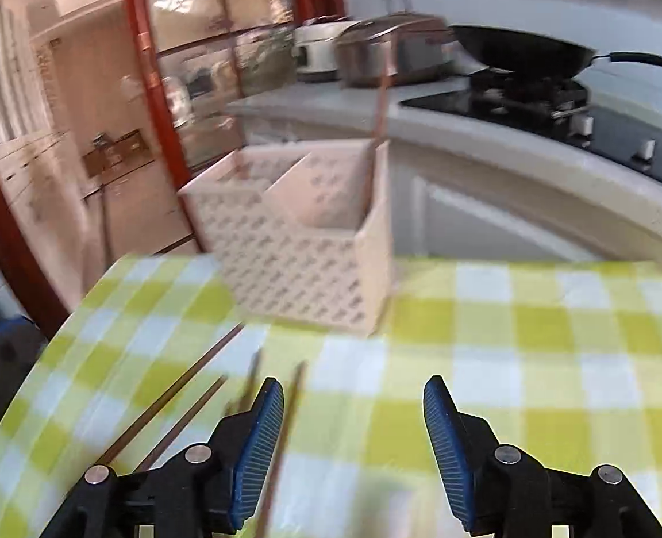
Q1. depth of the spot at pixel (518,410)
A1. 221mm

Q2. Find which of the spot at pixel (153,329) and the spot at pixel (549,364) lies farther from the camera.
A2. the spot at pixel (153,329)

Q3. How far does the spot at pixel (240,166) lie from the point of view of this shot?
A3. 318mm

